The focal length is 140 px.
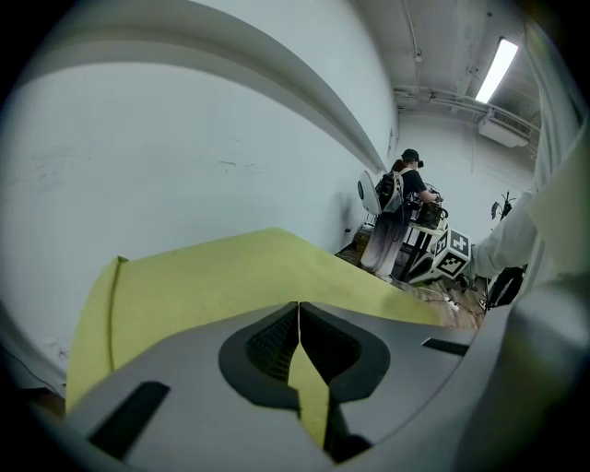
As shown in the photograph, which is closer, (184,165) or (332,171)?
(184,165)

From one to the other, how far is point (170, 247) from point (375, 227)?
1.73 meters

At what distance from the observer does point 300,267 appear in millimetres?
341

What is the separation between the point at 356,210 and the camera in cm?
193.2

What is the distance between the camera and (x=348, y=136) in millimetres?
1074

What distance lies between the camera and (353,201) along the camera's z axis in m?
1.71

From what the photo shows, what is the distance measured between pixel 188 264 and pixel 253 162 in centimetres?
49.1

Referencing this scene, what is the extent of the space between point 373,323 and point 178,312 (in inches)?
10.40

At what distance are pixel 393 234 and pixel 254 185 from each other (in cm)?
143.8

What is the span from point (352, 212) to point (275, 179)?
4.703 ft

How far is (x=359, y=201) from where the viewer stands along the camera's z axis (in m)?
1.94

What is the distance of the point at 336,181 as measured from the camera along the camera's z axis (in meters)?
1.19

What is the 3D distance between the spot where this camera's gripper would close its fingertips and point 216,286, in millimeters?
214

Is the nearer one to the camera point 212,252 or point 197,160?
point 212,252

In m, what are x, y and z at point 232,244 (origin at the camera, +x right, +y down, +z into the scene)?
(-0.185, 0.030, 0.387)

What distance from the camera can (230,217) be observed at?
572 mm

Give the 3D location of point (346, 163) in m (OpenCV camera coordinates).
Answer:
(0.487, -0.688, 1.215)

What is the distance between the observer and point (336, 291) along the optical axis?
28.0 centimetres

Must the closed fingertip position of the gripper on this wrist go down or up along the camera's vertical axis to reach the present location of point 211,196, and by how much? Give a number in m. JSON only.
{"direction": "up", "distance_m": 0.201}

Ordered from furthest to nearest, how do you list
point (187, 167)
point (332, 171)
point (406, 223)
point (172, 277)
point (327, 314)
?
1. point (406, 223)
2. point (332, 171)
3. point (187, 167)
4. point (172, 277)
5. point (327, 314)

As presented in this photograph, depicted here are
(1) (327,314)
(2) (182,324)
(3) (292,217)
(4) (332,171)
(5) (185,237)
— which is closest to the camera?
(1) (327,314)

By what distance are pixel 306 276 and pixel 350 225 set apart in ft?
5.94

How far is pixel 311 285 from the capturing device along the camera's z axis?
0.950 ft

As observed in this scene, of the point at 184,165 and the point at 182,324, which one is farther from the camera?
the point at 184,165

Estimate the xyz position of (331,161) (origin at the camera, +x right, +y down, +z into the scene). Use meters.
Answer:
(0.284, -0.582, 1.015)

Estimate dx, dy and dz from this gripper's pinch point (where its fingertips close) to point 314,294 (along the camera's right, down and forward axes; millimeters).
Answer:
(31, 68, 158)

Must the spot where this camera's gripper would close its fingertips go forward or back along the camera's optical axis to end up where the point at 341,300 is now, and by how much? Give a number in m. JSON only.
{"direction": "forward", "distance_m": 0.151}
